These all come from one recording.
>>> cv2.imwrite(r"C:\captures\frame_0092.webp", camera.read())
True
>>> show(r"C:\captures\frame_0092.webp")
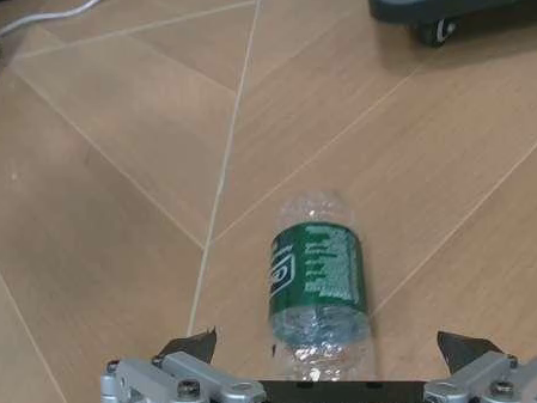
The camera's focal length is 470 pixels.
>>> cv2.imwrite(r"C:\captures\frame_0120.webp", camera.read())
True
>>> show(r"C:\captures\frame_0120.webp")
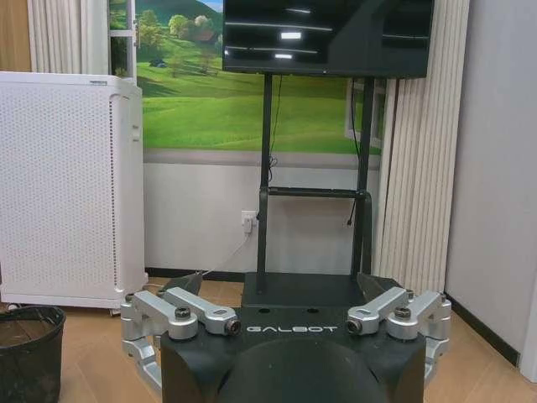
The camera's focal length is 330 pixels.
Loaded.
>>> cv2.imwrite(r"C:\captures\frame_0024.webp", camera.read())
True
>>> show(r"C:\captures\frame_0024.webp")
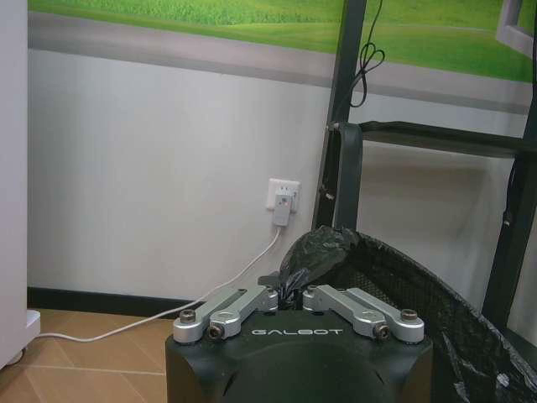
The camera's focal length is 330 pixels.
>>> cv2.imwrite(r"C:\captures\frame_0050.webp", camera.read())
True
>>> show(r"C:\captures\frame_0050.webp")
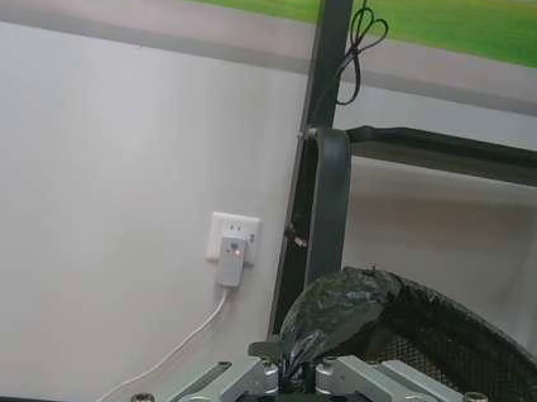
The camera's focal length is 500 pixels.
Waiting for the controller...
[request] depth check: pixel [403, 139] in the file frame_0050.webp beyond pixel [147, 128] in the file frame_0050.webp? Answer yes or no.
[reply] no
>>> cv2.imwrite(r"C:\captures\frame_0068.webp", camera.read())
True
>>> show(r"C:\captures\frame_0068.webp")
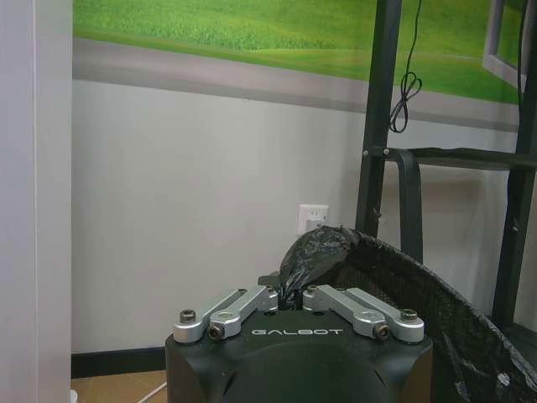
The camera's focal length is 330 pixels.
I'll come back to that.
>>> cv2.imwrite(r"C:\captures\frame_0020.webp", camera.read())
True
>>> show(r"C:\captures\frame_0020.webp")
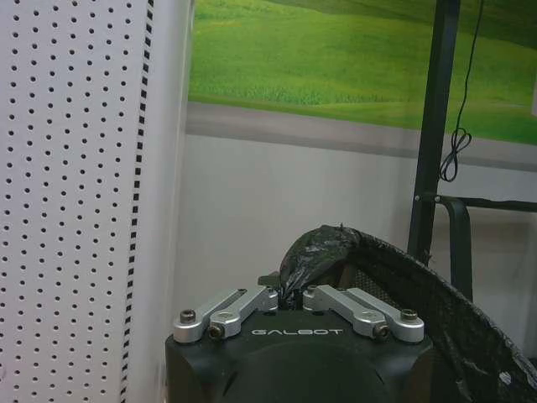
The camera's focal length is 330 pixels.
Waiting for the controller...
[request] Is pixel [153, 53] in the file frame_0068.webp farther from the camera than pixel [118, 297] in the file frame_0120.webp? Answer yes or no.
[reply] no
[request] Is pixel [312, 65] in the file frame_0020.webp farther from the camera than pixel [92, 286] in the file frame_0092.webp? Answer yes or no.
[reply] yes
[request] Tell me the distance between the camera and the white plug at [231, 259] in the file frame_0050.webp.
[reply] 84.7 cm
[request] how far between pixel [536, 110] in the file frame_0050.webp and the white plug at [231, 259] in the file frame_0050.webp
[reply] 63.0 cm
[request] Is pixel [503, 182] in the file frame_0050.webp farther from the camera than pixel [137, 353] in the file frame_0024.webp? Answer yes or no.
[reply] yes
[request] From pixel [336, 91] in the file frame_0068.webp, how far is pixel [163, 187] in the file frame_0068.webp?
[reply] 51.0 cm
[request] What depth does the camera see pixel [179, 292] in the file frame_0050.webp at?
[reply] 87.7 cm
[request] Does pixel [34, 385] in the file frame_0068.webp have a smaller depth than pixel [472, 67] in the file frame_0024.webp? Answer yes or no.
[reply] yes
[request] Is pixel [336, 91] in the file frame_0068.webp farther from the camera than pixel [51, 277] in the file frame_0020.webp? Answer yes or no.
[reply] yes
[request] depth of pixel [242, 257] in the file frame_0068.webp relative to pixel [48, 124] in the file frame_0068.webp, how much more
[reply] 44.2 cm
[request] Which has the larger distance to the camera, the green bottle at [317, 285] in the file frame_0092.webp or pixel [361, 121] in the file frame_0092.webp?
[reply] pixel [361, 121] in the file frame_0092.webp
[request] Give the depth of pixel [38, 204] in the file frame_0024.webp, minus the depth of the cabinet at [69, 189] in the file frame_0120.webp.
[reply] -52.1 cm
